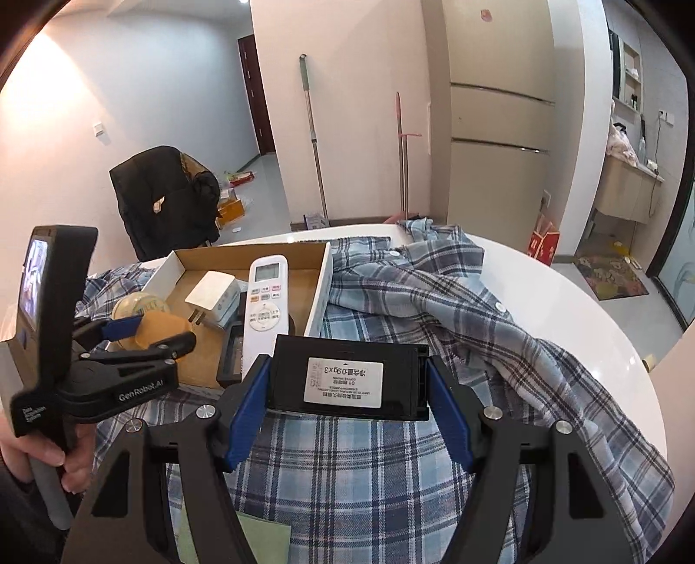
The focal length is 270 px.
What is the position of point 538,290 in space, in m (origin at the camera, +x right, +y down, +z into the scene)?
(0.236, 0.001, 0.266)

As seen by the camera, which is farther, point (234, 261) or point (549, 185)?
point (549, 185)

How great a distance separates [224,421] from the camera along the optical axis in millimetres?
70

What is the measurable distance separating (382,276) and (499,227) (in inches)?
47.53

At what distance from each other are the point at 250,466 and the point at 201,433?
0.145 metres

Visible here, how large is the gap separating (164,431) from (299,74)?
1649 mm

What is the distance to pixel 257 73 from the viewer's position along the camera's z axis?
2888 mm

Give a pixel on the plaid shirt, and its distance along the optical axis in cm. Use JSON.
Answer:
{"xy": [391, 469], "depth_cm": 15.9}

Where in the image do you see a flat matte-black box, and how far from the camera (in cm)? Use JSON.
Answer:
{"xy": [348, 378], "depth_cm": 10.3}

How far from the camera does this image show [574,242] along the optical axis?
1.206 metres

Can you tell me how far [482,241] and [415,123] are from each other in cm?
128.3

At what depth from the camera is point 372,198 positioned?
1620 mm

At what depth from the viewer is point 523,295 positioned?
10.42 inches

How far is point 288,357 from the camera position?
109 mm

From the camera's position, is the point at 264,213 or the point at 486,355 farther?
the point at 264,213

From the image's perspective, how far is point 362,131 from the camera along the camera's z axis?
4.384ft

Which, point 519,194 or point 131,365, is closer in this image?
point 131,365

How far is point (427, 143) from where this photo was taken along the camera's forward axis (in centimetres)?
133.3

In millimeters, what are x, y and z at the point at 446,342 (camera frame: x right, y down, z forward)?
(92, 49, 230)
